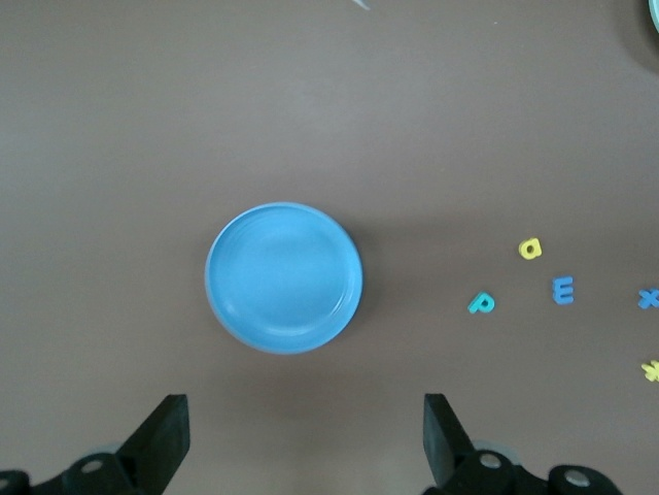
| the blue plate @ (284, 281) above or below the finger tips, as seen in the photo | above |
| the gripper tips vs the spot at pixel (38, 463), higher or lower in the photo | higher |
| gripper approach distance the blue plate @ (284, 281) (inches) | 14.2 |
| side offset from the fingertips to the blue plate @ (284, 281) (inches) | 2.1 to the left |
